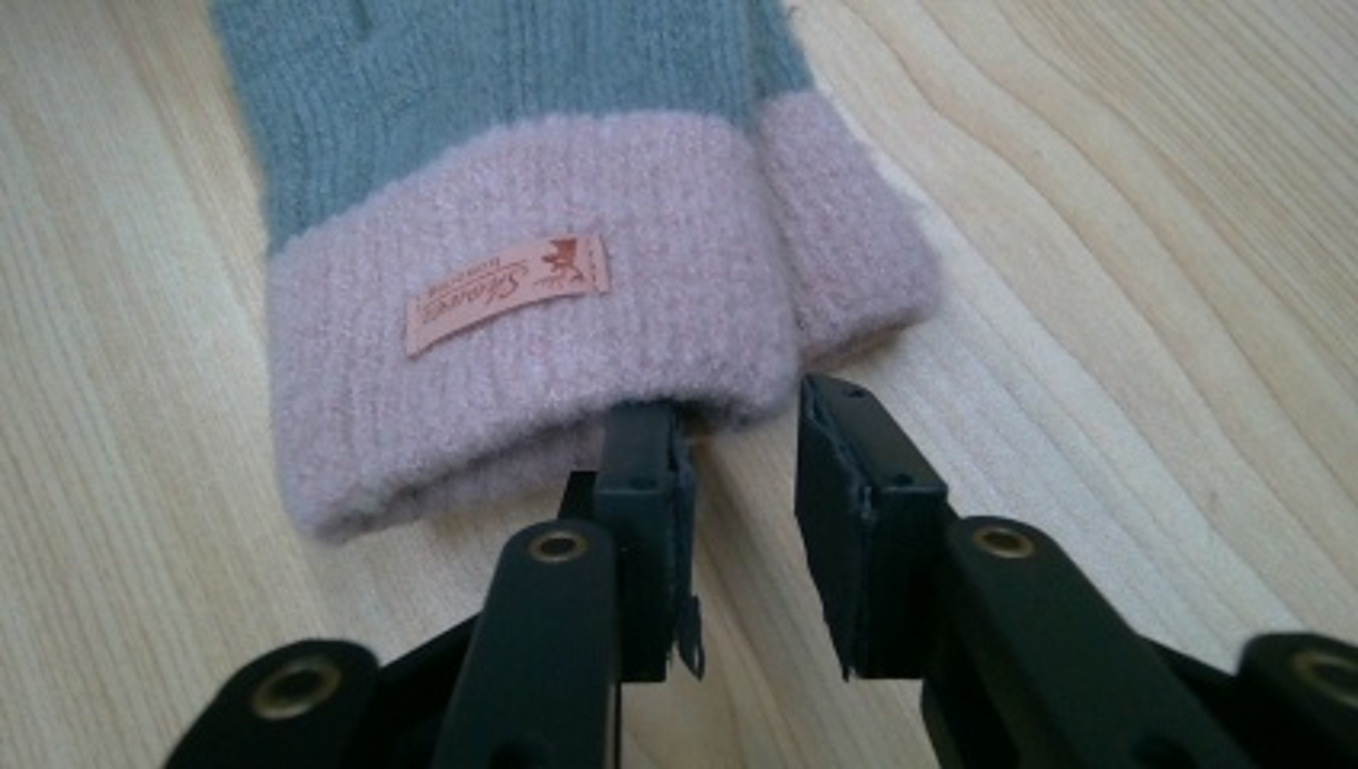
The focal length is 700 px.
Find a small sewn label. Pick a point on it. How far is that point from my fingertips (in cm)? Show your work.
Where the fingertips would meet: at (733, 424), depth ≈ 11.2 cm
Small sewn label: at (539, 270), depth ≈ 10.5 cm
Ahead = object depth − fingertip depth = 10.5 − 11.2 = -0.7 cm
Right of the fingertips ≈ -3.0 cm
Down from the fingertips ≈ -2.4 cm
Total distance = √(ahead² + right² + down²) = √((-0.7)² + (-3.0)² + (-2.4)²) = 3.9 cm
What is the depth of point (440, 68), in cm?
13.4
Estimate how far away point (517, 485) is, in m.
0.102
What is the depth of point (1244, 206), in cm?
14.3
